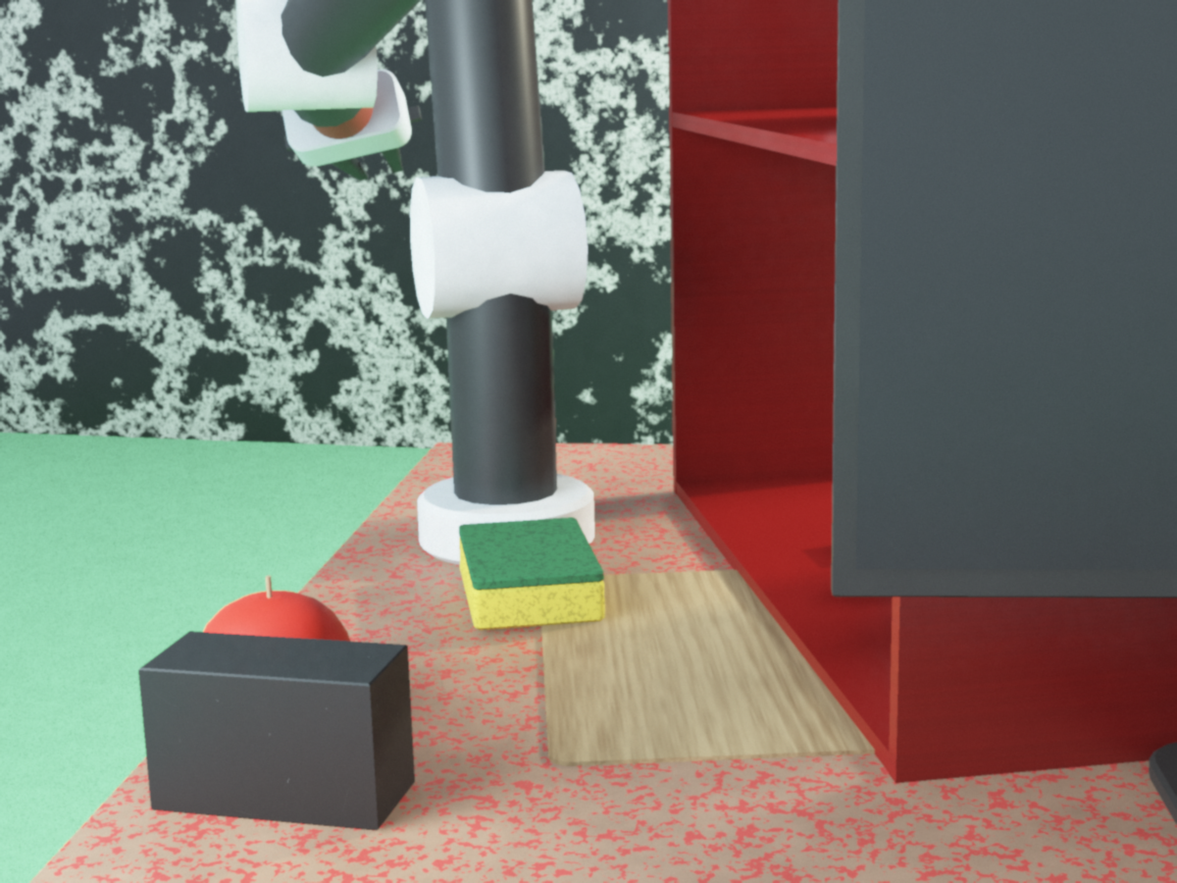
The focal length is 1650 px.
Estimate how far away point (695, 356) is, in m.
1.173
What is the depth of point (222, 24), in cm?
415.9
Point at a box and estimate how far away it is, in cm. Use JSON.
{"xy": [279, 729], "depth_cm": 69.3}
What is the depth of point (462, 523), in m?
1.033
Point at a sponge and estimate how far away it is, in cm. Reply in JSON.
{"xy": [530, 573], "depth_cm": 92.4}
